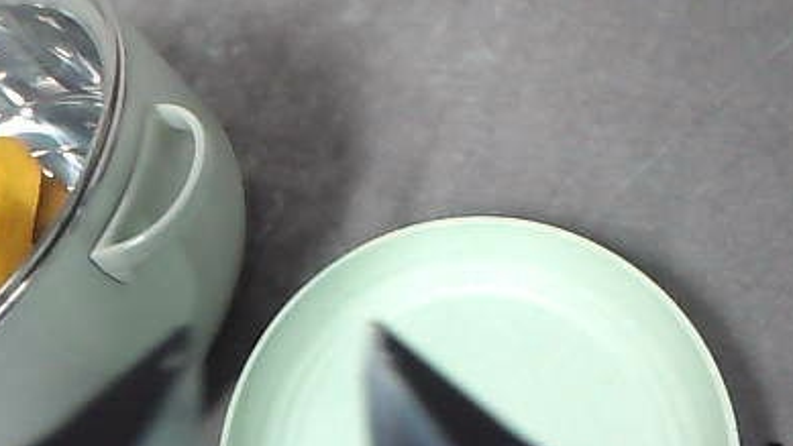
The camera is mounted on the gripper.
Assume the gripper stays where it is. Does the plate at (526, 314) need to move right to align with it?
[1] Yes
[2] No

[2]

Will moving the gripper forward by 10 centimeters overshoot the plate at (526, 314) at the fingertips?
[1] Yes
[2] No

[2]

